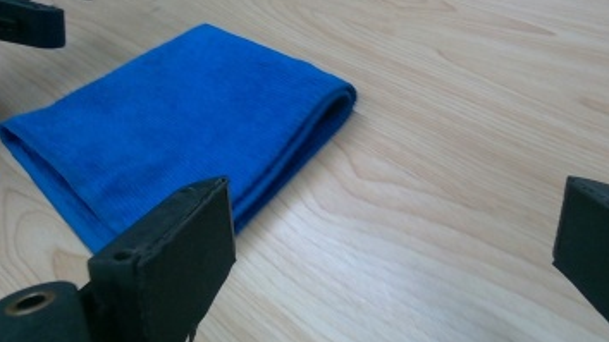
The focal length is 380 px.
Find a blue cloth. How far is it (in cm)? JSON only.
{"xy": [214, 109], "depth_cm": 21.6}
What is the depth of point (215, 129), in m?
0.21
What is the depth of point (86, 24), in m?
0.35
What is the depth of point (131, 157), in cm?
19.7
